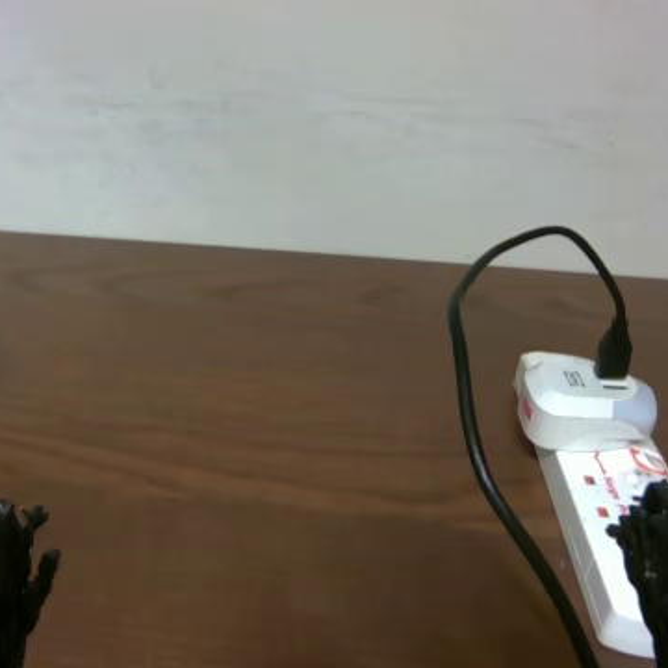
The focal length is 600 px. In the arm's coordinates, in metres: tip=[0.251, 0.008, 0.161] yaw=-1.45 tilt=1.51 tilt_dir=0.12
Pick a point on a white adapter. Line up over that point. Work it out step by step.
White adapter: at (587, 416)
Going straight down, the gripper lands: below the picture
Offset right in the picture ~ 0.145 m
Offset up in the picture ~ 0.192 m
Picture right, in the arm's axes = (cos(yaw), sin(yaw)) = (cos(-1.45), sin(-1.45)) = (0.121, -0.993)
Picture up, in the arm's axes = (-sin(yaw), cos(yaw)) = (0.993, 0.121)
Move = offset right * picture right + offset up * picture up = 0.145 * (0.121, -0.993) + 0.192 * (0.993, 0.121) = (0.208, -0.121) m
Target = tip + move = (0.251, 0.008) + (0.208, -0.121) = (0.459, -0.113) m
Length of the move = sqrt(0.208**2 + (-0.121)**2) = 0.241 m
Lined up to begin with (within 0.02 m)? 0.241 >= 0.02, so no
